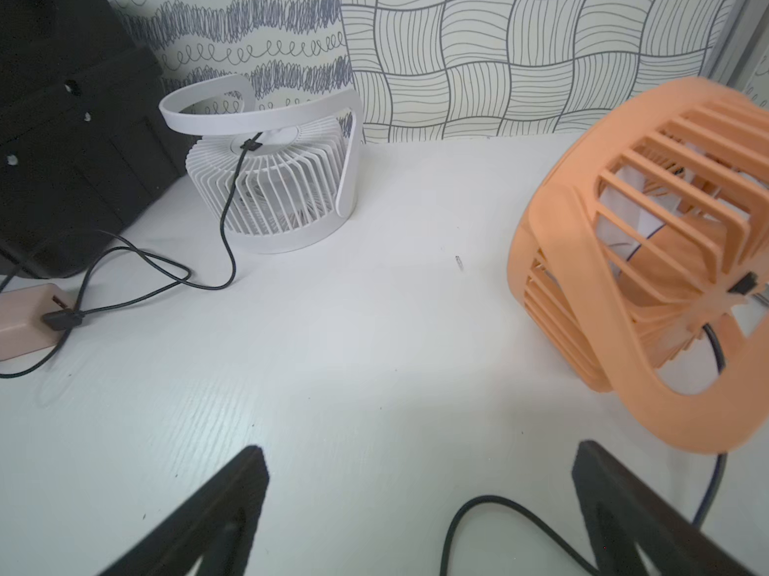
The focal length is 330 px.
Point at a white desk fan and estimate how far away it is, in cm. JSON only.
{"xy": [295, 195], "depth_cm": 26.7}
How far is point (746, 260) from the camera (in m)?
0.125
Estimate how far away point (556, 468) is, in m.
0.165
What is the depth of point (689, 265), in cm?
12.5
